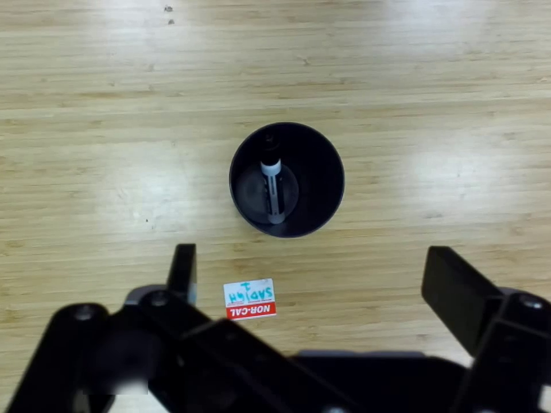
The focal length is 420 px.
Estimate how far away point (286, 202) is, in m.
0.428
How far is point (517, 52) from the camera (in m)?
0.459
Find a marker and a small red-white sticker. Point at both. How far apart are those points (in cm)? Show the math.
Marker: pixel (271, 165), depth ≈ 34.7 cm
Small red-white sticker: pixel (248, 294), depth ≈ 43.9 cm
Gap across the image ≈ 12.7 cm
Depth gap = 43.9 − 34.7 = 9.2 cm
Total distance = √(gap across the image² + depth gap²) = √(12.7² + 9.2²) = 15.7 cm
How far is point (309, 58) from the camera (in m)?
0.447
